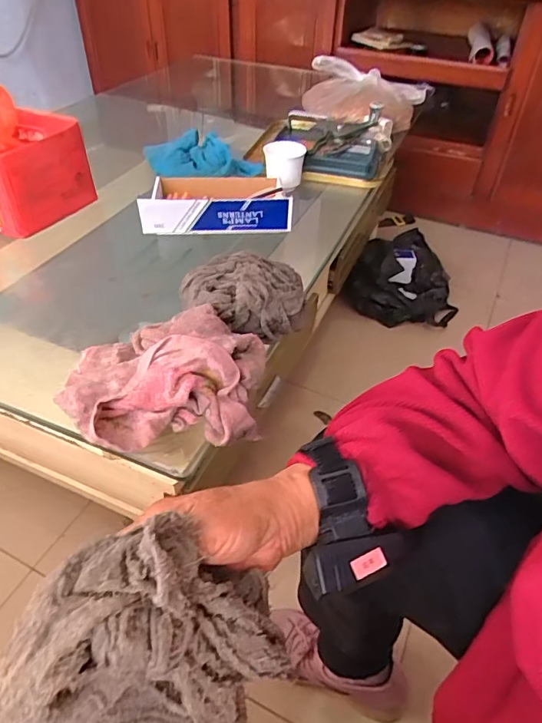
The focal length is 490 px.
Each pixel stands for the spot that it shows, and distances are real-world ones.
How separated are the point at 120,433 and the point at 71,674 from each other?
0.260m

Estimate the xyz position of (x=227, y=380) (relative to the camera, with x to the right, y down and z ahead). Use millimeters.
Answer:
(-42, 18, 470)

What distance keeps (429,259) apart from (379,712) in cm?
109.3

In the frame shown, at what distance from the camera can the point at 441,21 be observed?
1.668m

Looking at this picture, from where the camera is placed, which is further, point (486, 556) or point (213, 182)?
point (213, 182)

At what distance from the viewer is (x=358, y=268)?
1.292 m

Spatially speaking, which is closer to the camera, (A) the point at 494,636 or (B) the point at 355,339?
(A) the point at 494,636

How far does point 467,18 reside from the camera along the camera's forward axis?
161.6cm

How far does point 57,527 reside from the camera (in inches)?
33.55

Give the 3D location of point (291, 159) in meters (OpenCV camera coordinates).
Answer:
(0.033, -0.331, 0.798)

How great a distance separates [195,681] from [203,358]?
26.9 cm

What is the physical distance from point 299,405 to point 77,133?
65.8cm

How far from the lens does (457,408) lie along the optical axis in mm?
361

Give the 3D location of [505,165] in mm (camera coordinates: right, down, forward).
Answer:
(707, -591, 1471)

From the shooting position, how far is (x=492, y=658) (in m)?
0.359

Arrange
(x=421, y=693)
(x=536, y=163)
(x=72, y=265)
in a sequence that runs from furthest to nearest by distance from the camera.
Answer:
1. (x=536, y=163)
2. (x=72, y=265)
3. (x=421, y=693)

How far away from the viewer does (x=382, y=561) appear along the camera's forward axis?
1.085 feet

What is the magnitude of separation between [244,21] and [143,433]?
164.1cm

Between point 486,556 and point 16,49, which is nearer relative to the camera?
point 486,556

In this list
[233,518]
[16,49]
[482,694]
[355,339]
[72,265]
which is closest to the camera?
[233,518]

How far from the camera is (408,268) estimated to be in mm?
1376

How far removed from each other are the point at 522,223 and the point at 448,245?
225mm

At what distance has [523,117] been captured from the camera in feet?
4.477
